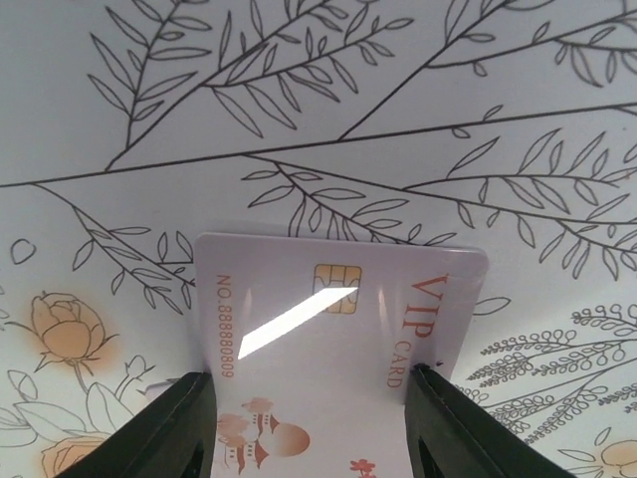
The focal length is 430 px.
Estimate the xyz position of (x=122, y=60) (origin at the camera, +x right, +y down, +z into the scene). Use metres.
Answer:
(-0.029, -0.027, 0.063)

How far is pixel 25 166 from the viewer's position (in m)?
0.072

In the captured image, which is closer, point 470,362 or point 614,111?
point 614,111

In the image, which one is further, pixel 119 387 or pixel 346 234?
pixel 119 387

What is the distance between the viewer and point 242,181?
0.072 m

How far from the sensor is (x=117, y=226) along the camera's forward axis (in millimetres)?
77

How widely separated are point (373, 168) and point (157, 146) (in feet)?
0.117

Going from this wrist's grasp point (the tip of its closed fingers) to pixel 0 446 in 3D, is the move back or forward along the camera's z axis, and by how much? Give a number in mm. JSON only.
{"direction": "forward", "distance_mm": 18}

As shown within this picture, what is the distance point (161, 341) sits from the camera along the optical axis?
0.300 ft

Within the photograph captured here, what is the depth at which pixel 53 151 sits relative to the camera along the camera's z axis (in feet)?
0.231

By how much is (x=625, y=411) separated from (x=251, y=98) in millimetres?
106

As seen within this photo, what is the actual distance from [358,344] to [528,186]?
4.4 centimetres

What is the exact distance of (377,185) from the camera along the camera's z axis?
7.2cm

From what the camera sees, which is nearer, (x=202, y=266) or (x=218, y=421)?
(x=202, y=266)

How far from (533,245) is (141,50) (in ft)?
0.237

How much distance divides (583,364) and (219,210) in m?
0.082

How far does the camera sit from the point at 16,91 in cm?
6.6

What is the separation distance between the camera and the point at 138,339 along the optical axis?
9.1 cm

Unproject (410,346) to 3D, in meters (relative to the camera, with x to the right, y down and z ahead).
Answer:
(0.019, 0.022, 0.089)

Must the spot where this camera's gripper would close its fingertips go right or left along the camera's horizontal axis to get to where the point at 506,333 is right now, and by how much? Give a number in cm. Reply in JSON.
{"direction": "right", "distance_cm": 3.9}

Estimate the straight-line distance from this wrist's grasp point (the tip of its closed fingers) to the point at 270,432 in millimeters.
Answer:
20

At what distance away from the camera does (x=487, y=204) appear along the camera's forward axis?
7.3 centimetres

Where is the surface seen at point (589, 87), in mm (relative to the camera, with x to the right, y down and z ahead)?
(40, -22, 64)

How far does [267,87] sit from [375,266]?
37mm

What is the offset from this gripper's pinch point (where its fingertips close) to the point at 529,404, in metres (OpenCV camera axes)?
(0.049, 0.003, 0.003)
